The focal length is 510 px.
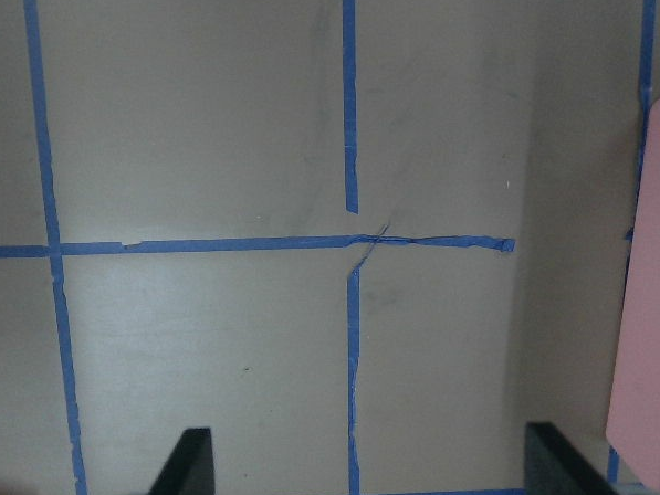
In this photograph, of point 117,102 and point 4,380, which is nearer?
point 117,102

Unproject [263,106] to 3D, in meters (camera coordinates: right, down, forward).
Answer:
(-0.052, -0.110, 0.403)

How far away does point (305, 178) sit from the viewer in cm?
41.3

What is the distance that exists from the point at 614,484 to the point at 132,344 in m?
0.449

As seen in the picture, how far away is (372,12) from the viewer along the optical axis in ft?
1.292

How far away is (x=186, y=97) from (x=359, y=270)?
0.637 feet

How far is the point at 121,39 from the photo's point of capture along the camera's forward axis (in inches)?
15.38

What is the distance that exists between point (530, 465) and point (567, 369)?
0.343 metres

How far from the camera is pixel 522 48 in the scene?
402 millimetres

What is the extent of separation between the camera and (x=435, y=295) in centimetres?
43.2

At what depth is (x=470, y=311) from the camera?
43.5 centimetres

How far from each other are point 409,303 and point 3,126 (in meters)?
0.353

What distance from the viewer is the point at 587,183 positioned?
0.421 m

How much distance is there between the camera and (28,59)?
39.1cm

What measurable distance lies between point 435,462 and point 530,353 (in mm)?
129

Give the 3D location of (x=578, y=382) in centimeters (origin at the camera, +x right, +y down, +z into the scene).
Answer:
(21.8, 11.9, 44.9)

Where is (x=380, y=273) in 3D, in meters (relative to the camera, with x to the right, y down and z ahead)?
(0.042, 0.022, 0.428)

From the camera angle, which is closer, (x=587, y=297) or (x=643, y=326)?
(x=643, y=326)

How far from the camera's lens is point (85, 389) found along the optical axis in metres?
0.435

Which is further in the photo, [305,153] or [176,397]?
[176,397]

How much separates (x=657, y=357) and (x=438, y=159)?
223mm
